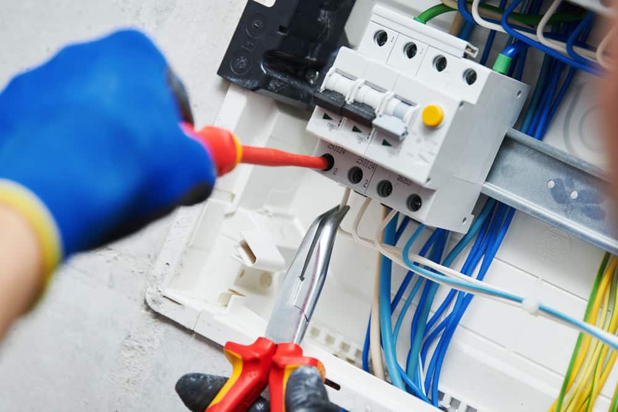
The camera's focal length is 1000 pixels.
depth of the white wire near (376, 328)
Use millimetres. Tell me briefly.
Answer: Close to 638 mm.
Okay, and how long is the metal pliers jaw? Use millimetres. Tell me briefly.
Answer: 87 mm, roughly.
